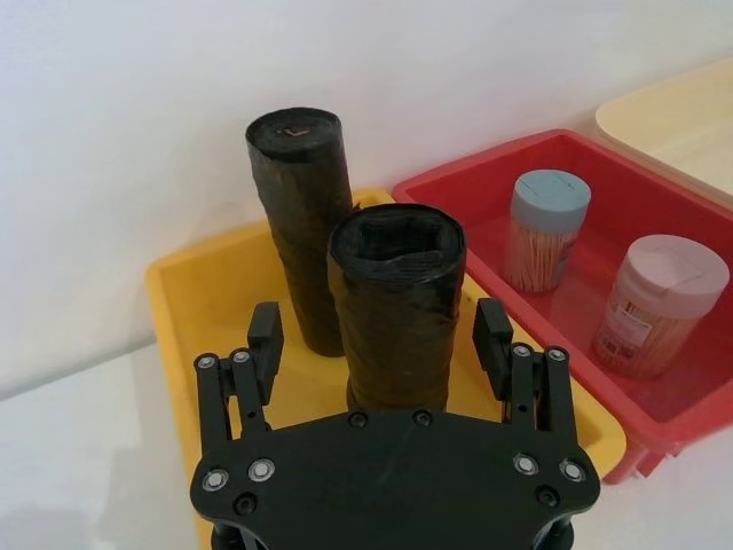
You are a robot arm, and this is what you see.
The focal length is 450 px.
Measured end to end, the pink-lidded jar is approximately 92 mm.
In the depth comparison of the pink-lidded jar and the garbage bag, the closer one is the garbage bag.
